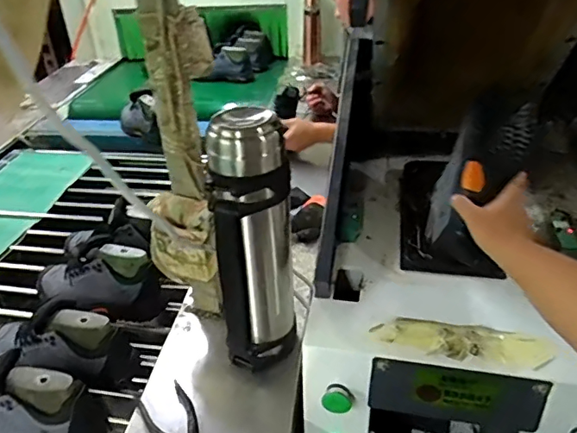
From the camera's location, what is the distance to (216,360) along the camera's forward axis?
0.874m

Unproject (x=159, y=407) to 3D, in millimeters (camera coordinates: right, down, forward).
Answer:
(-199, 293, 749)

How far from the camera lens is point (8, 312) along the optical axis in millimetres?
995

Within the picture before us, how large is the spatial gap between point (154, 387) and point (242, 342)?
0.522ft

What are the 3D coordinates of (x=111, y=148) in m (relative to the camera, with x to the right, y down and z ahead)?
(-0.634, -0.241, 1.766)

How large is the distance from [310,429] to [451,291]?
0.299 meters

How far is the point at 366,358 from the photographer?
0.656 metres

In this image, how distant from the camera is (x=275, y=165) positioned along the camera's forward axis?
66.6 centimetres

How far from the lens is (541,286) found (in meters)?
0.590

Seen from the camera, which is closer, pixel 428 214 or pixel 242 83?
pixel 428 214

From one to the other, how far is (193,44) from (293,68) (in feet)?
5.613

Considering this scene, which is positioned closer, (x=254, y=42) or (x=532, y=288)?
(x=532, y=288)

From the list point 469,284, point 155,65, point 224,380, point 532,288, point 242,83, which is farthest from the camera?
point 242,83

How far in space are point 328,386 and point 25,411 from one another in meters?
0.432

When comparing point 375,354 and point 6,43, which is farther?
point 375,354

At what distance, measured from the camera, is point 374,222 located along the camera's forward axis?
3.023 feet

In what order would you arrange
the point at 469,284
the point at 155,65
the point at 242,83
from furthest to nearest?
1. the point at 242,83
2. the point at 469,284
3. the point at 155,65

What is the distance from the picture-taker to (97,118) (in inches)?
79.14

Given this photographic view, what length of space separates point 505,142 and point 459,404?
14.94 inches

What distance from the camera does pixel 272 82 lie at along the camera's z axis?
225.0 cm

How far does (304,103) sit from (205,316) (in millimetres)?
1088

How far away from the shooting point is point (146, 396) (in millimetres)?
770

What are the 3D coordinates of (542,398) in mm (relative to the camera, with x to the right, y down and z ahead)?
(308, 222, 627)
